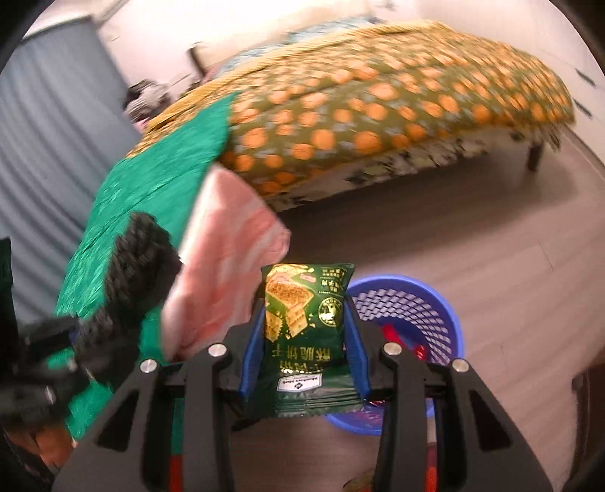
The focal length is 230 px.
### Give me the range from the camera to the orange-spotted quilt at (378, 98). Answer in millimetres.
Approx. 389 mm

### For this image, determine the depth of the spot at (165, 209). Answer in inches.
Approx. 12.4 in

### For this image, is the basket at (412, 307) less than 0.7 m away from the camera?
Yes

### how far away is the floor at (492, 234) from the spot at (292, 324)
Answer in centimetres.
Approx. 75.3 cm

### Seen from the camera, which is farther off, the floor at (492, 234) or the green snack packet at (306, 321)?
The floor

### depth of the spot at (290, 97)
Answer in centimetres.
Approx. 43.7 cm

